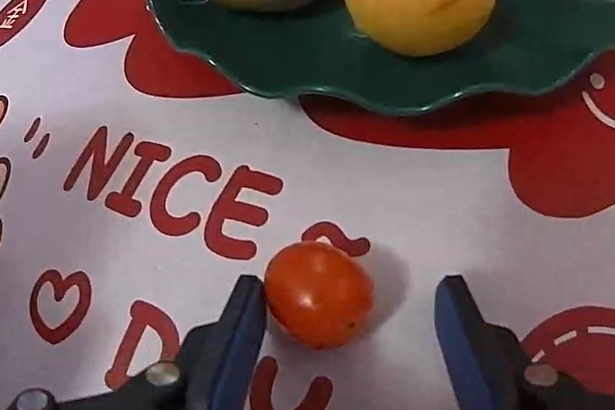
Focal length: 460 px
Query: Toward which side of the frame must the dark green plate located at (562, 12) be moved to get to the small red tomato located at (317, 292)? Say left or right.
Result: left
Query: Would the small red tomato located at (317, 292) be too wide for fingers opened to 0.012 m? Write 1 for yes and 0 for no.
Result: 1
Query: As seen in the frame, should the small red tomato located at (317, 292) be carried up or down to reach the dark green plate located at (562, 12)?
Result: up
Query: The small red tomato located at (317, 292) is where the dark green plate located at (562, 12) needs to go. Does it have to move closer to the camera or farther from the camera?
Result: closer
